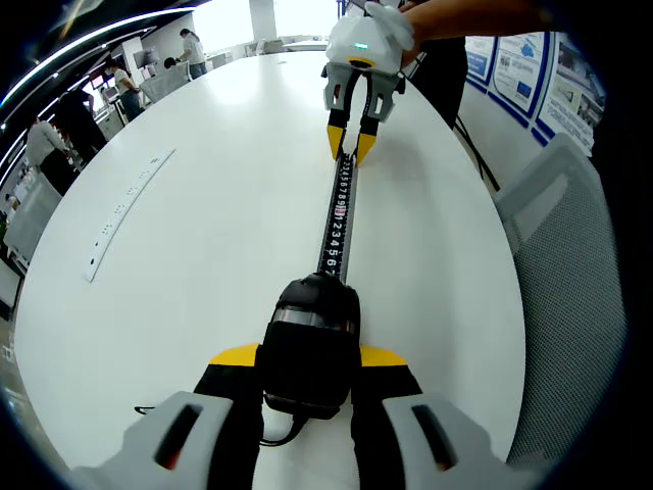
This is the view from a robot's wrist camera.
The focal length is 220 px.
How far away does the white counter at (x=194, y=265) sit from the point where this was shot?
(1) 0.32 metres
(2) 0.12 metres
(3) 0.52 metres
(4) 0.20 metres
(4)
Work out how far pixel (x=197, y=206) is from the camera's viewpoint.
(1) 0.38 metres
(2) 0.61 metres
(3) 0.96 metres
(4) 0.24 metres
(4)
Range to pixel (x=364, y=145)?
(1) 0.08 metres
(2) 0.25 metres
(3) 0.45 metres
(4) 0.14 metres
(2)
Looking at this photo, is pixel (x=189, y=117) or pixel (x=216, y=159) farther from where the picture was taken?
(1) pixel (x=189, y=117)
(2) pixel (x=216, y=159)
(1)
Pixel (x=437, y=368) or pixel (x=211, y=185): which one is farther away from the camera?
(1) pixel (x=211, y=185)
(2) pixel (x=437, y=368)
(1)
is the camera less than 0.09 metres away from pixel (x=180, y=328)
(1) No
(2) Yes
(1)
